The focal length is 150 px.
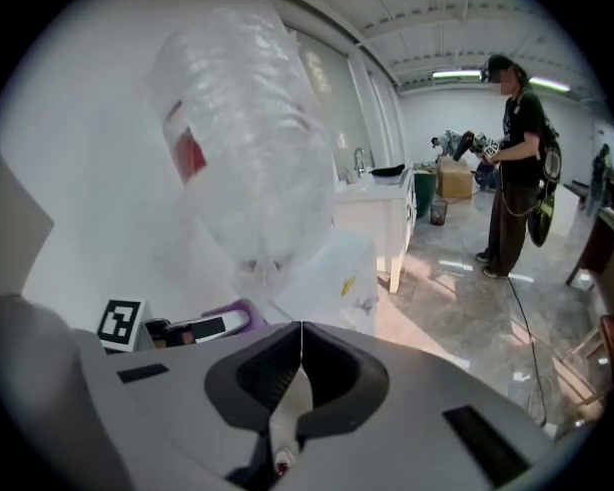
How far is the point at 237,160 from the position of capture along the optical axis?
15.9cm

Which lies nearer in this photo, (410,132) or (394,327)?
(394,327)

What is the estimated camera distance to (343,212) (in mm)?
991

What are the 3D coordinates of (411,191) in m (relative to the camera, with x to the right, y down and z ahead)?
(0.880, -0.459, 1.098)

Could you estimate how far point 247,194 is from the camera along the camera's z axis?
178 mm

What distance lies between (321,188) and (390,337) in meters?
1.008

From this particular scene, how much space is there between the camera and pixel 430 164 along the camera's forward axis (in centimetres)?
233.9

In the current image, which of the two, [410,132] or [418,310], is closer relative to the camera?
[418,310]

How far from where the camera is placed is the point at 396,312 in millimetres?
920

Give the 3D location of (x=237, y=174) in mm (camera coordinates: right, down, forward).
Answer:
(-84, -87, 166)

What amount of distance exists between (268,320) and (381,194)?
2.775 ft

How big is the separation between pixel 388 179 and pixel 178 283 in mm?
1729

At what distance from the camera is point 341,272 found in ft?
0.859

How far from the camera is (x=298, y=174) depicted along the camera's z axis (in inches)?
7.60

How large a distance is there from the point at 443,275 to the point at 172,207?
1780 mm

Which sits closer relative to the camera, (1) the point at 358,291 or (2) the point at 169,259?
(1) the point at 358,291

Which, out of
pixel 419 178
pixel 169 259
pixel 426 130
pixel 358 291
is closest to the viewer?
pixel 358 291

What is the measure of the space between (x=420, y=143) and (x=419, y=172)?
215.3 centimetres

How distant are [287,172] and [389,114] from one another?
11.937ft

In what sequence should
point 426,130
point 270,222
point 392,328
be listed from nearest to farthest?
point 270,222, point 392,328, point 426,130

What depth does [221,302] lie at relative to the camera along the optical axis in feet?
1.980

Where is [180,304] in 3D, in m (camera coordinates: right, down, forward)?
(-0.502, 0.235, 0.476)

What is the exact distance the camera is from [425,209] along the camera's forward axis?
173.6 centimetres
